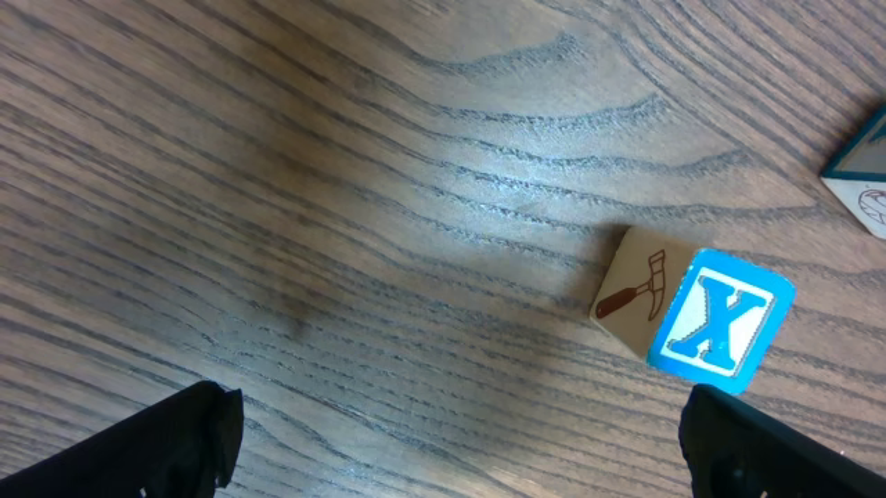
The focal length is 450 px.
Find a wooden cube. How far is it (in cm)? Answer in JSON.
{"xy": [690, 305], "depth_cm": 10.5}
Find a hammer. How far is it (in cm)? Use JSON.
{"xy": [616, 302], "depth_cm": 12.4}
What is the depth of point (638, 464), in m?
0.15
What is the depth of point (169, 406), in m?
0.08
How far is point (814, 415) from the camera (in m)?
0.15
